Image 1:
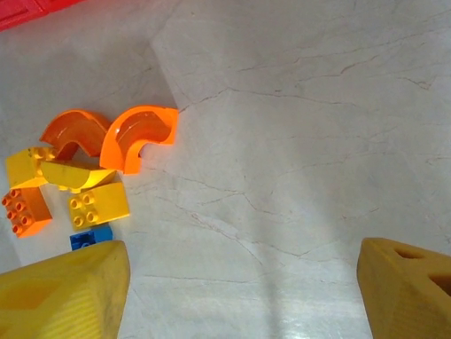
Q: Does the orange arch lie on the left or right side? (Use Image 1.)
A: left
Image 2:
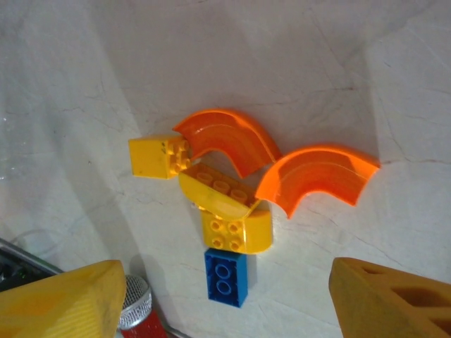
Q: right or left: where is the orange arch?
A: right
